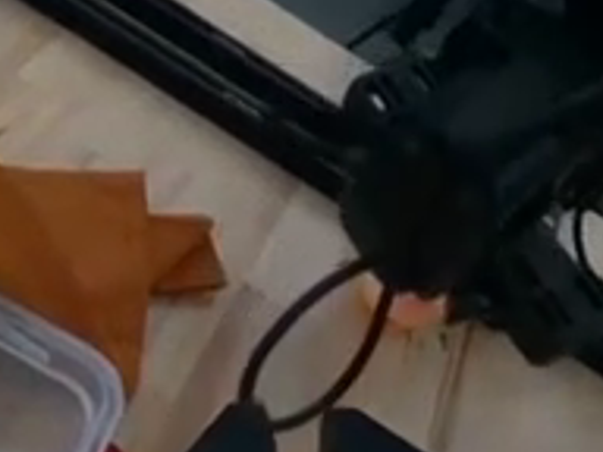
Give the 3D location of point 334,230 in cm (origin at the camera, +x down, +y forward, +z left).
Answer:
(0.4, 66.2, -2.0)

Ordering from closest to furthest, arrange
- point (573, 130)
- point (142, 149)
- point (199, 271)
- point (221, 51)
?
point (573, 130)
point (199, 271)
point (142, 149)
point (221, 51)

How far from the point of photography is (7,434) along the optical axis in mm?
436

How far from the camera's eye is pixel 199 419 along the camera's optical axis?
50.1cm

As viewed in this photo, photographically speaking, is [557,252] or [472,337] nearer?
[557,252]

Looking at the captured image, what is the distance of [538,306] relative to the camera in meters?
0.493

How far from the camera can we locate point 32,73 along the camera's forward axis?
622 millimetres

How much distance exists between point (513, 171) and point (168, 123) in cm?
31.6

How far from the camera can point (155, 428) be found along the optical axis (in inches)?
19.06

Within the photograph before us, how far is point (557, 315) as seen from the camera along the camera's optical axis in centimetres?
49.2

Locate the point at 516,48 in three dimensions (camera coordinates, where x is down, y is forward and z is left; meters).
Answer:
(-0.067, 0.400, -0.081)

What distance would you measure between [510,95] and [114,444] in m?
0.226

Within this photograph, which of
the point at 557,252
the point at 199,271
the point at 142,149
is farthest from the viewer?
the point at 142,149

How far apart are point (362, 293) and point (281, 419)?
13.0cm

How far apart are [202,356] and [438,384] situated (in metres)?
0.154

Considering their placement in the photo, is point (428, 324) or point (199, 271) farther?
point (428, 324)

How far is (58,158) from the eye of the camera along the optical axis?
0.581 meters

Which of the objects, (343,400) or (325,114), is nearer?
(343,400)

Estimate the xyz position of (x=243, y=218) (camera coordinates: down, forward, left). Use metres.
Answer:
(-0.004, 0.625, 0.037)

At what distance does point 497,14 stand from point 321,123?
0.951 ft

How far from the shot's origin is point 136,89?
66.1 centimetres

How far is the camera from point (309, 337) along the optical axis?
58.1cm

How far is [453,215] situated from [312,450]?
0.606 ft
